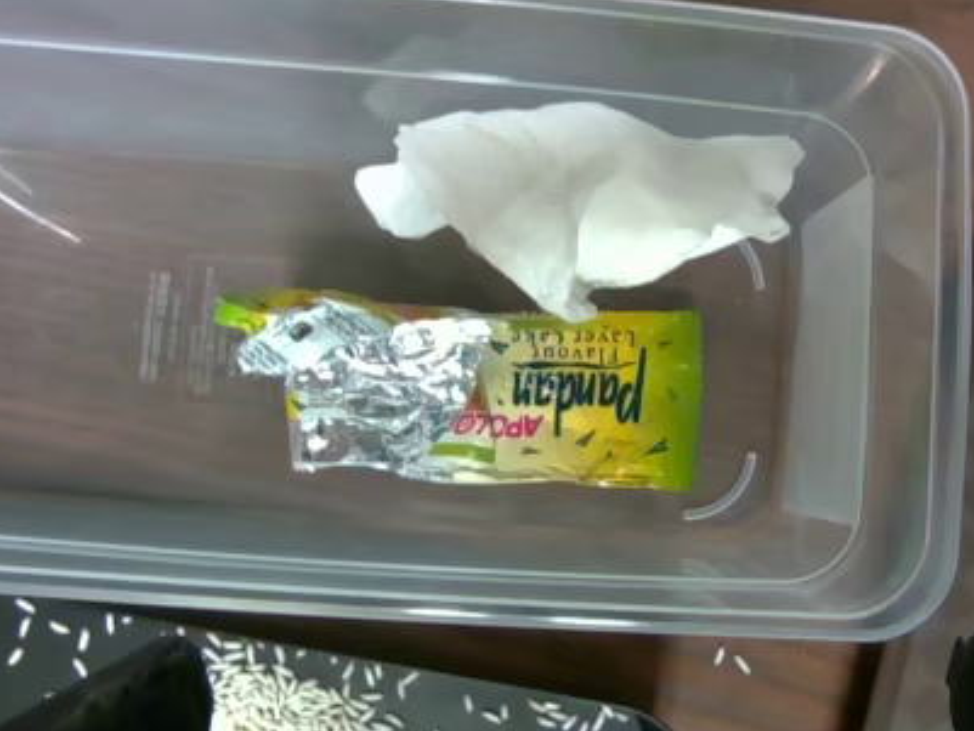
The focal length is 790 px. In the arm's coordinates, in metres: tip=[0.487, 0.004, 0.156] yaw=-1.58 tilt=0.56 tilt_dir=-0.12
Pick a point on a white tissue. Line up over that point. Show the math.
White tissue: at (589, 200)
Spot straight below the gripper: (556, 593)
Offset right in the picture ~ 0.008 m
Offset up in the picture ~ 0.096 m
Picture right, in the arm's axes = (cos(yaw), sin(yaw)) = (cos(-1.58), sin(-1.58)) = (-0.009, -1.000)
Picture up, in the arm's axes = (-sin(yaw), cos(yaw)) = (1.000, -0.009)
Move = offset right * picture right + offset up * picture up = 0.008 * (-0.009, -1.000) + 0.096 * (1.000, -0.009) = (0.096, -0.009) m
Goal = tip + move = (0.487, 0.004) + (0.096, -0.009) = (0.583, -0.005) m
Distance to move = sqrt(0.096**2 + (-0.009)**2) = 0.096 m
Lined up to begin with (within 0.02 m)? 0.096 >= 0.02, so no
